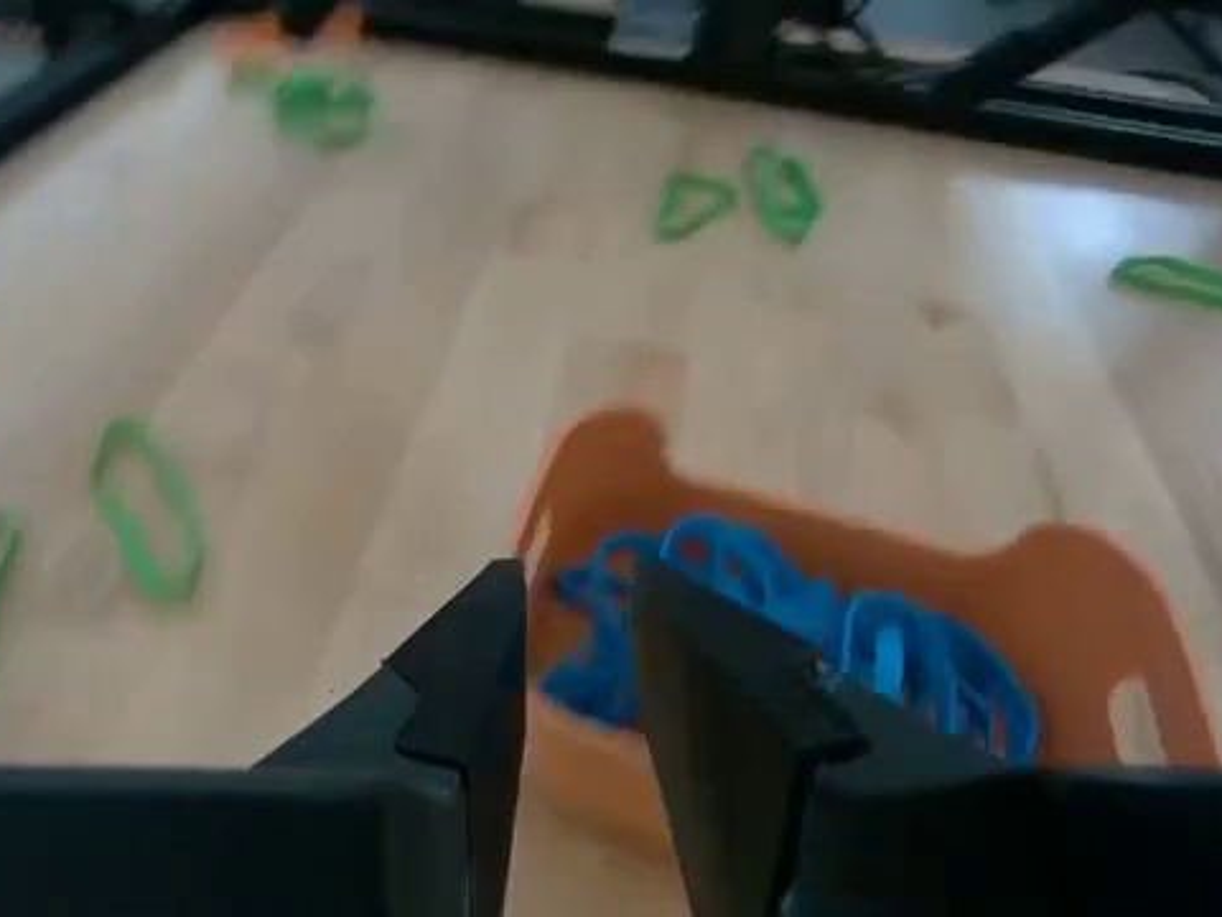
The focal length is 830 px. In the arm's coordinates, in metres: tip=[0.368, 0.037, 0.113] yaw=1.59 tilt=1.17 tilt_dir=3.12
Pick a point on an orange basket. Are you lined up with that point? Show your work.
Orange basket: at (1060, 599)
Going straight down, the gripper lands: below the picture
Gap right in the picture ≈ 0.145 m
Gap up in the picture ≈ 0.067 m
Picture right, in the arm's axes = (cos(yaw), sin(yaw)) = (cos(1.59), sin(1.59)) = (-0.019, 1.000)
Picture up, in the arm's axes = (-sin(yaw), cos(yaw)) = (-1.000, -0.019)
Move = gap right × picture right + gap up × picture up = 0.145 × (-0.019, 1.000) + 0.067 × (-1.000, -0.019) = (-0.070, 0.144) m
Target = tip + move = (0.368, 0.037) + (-0.070, 0.144) = (0.298, 0.181) m
Length of the move = √((-0.070)² + 0.144²) = 0.160 m
Lined up (within 0.02 m)? 0.160 ≥ 0.02, so no
